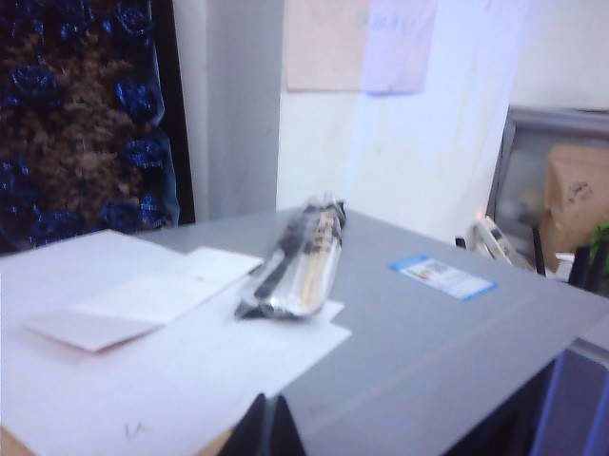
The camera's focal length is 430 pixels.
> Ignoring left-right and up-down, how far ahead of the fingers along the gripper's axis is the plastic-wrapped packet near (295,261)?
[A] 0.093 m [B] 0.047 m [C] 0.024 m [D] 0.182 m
D
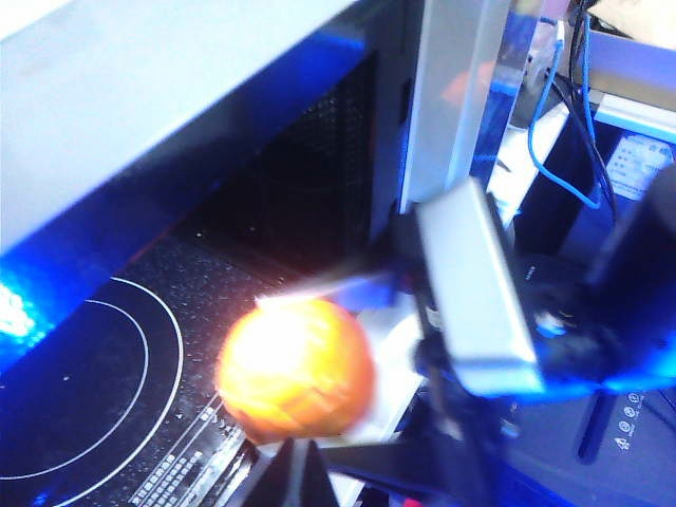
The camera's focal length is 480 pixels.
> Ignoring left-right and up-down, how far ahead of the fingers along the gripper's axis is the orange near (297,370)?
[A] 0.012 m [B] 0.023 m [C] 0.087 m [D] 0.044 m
C
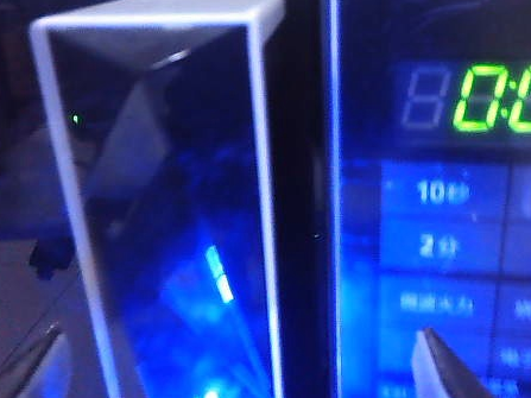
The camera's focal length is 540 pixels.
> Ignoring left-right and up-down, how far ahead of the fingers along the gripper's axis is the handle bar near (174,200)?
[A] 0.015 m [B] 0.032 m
A
